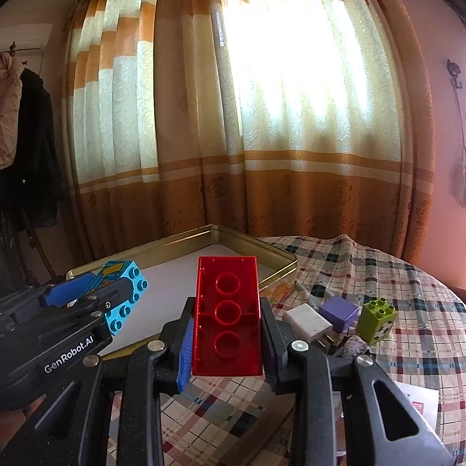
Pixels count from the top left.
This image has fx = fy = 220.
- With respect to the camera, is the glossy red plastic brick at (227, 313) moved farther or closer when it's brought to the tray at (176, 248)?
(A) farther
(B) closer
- (A)
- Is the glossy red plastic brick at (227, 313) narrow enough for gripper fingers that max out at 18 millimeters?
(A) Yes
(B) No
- (B)
